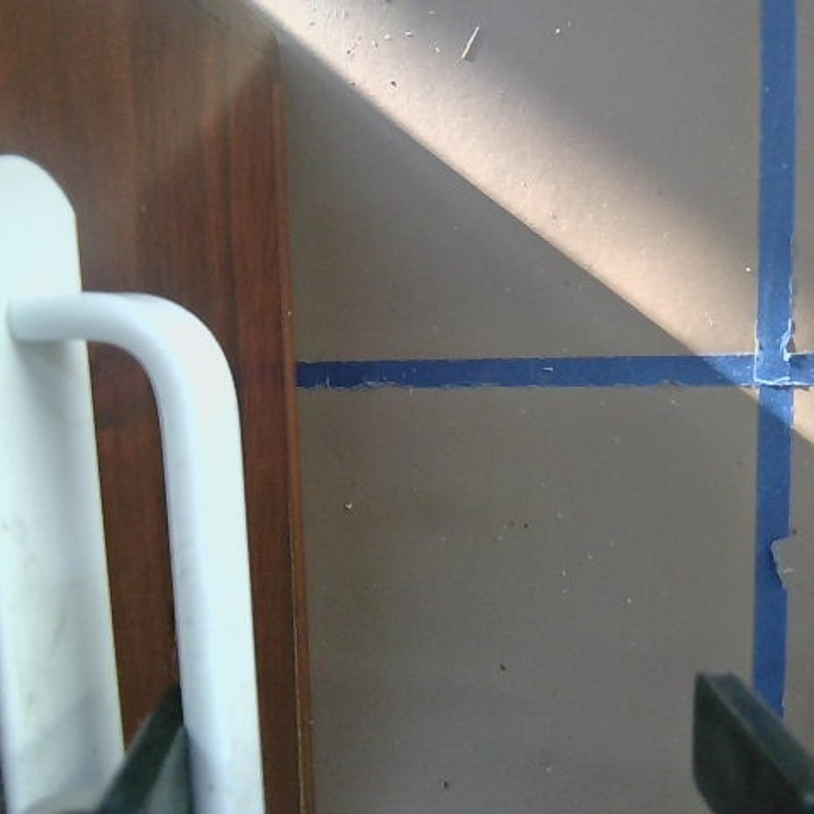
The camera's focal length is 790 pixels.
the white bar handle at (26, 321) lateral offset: Left: 7 cm
